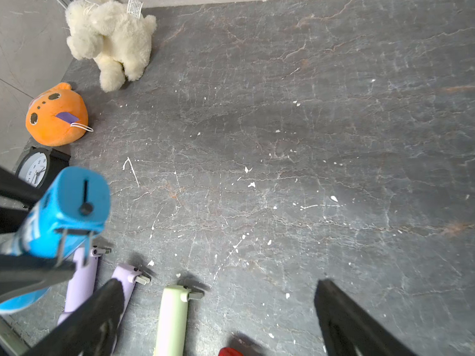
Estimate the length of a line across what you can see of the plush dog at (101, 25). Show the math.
True size ≈ 20.3 cm
Edge pixels: (77, 0), (144, 69)
Size in the image = √((144 - 77)² + (69 - 0)²) = 96 px
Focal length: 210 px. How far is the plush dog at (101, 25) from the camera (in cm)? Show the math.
Distance = focal length × true size / size in the image = 210 × 20.3 / 96 = 44.4 cm
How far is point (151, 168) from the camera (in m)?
0.387
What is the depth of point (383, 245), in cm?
24.7
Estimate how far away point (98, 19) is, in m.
0.392
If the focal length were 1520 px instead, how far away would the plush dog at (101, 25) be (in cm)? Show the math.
Distance = focal length × true size / size in the image = 1520 × 20.3 / 96 = 321.4 cm
